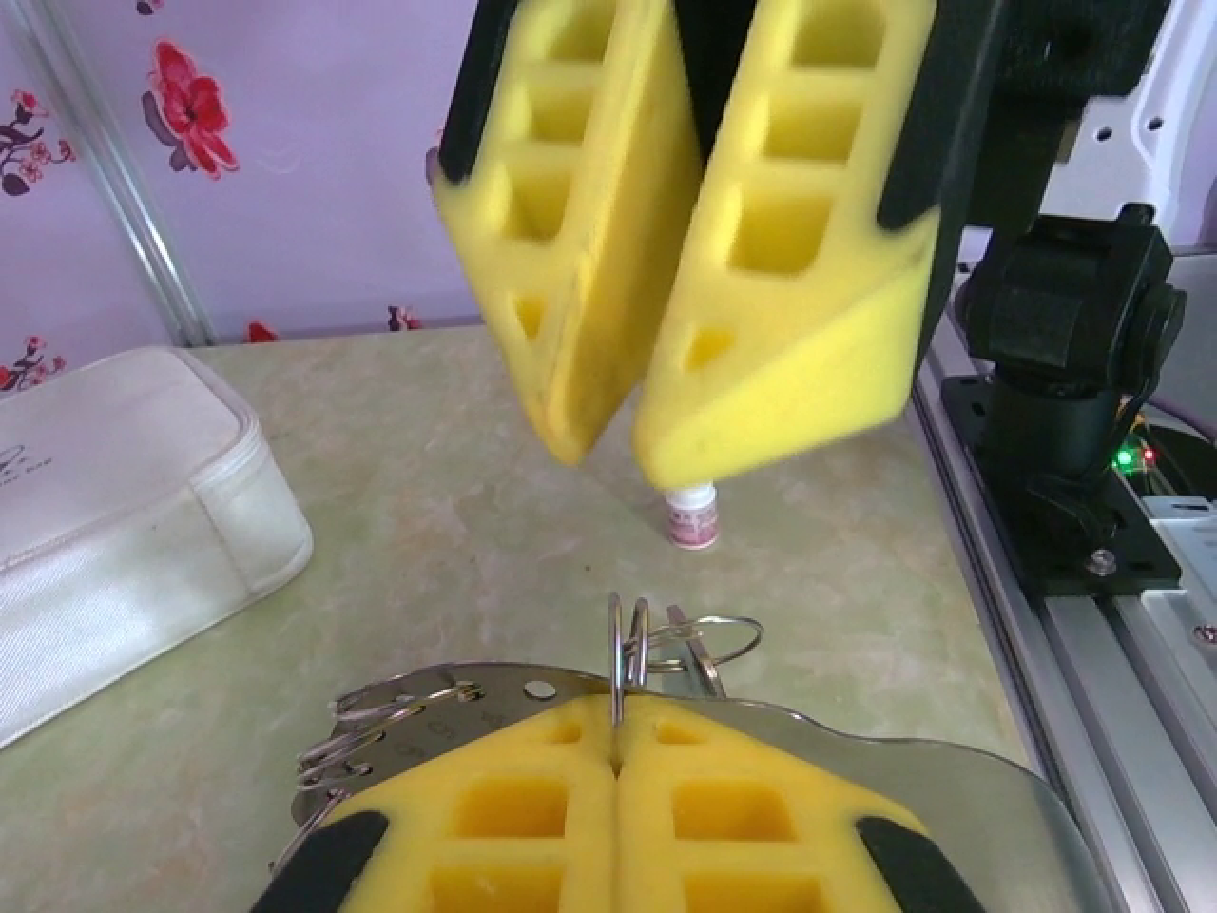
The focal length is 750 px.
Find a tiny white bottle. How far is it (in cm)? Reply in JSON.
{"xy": [691, 505], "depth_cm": 40.7}
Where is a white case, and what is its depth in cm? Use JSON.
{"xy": [149, 512], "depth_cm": 38.1}
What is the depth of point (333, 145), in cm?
70.5
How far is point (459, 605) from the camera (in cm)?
41.4
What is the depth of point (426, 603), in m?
0.42
